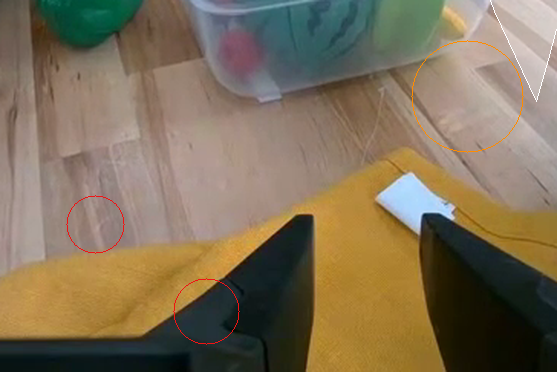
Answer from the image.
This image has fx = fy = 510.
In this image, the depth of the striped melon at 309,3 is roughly 21.5 centimetres.
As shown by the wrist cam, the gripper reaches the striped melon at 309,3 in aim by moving up.
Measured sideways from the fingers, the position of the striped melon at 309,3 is 1.7 centimetres to the left.
